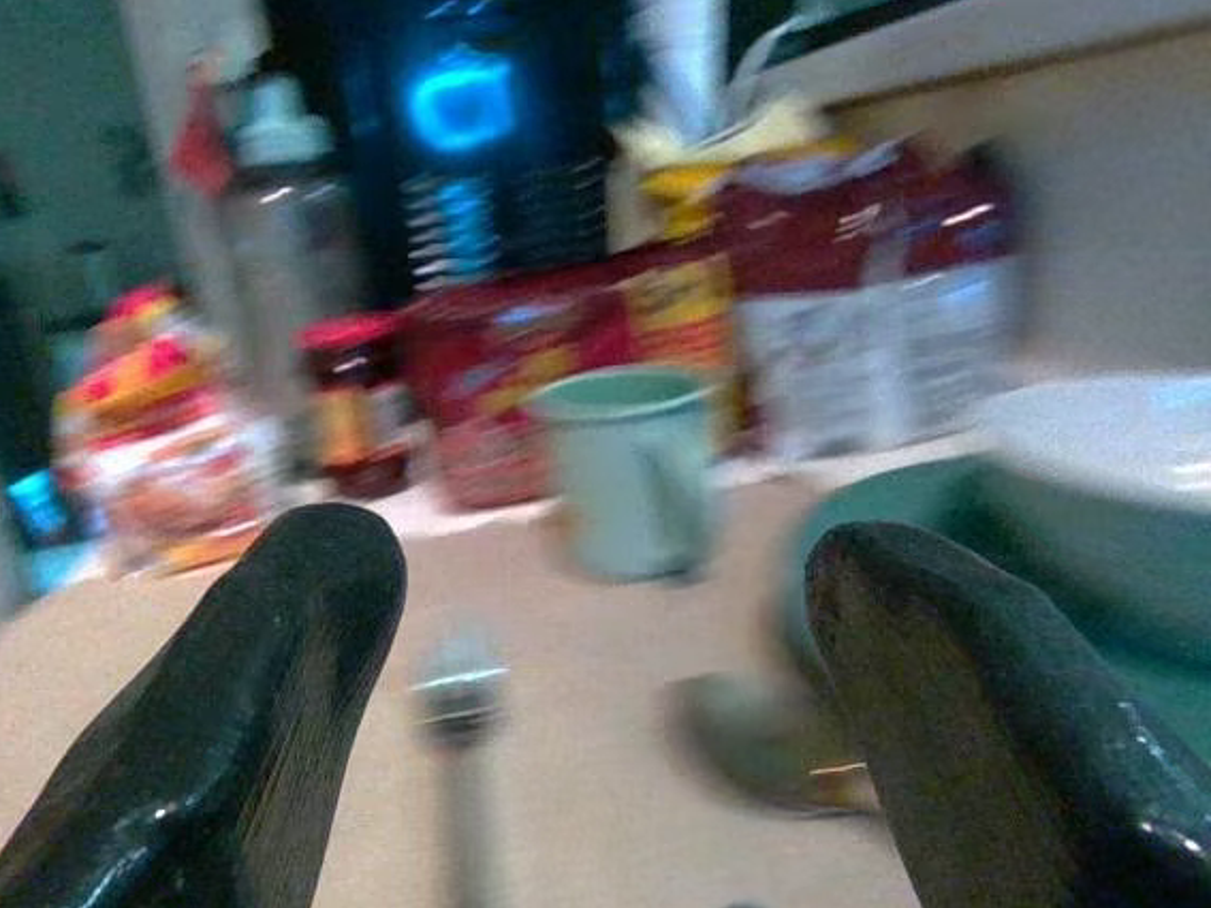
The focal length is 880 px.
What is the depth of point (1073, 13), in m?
0.40
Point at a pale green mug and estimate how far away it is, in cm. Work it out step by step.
Position in the image: (628, 430)
Edges: (555, 479), (709, 467)
Size in the image = √((709 - 555)² + (479 - 467)²) = 154 px
Physical size ≈ 6.6 cm
Distance from the camera = focal length × physical size / size in the image = 880 × 6.6 / 154 = 37.7 cm
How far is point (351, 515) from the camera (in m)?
0.09
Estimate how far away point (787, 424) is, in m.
0.49
